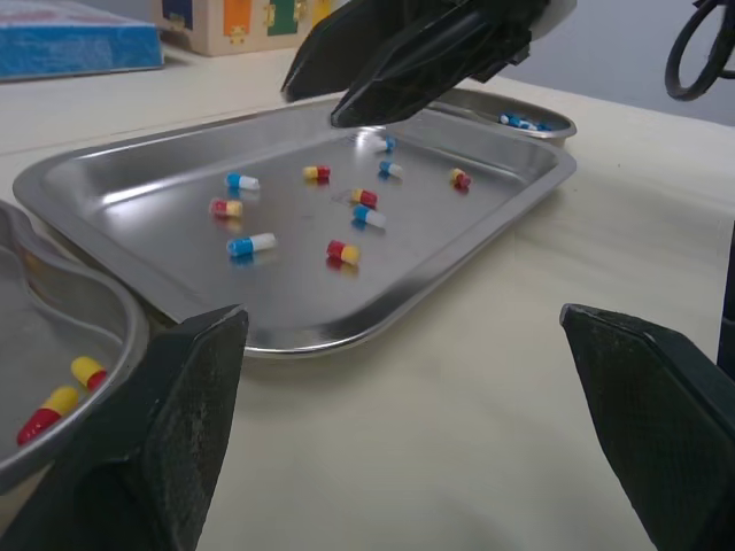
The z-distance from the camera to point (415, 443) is 14 centimeters.
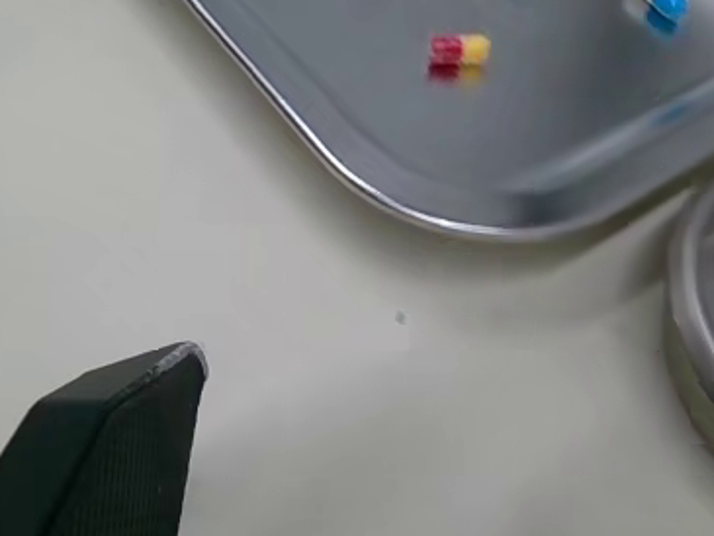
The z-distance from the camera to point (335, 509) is 14 centimeters.
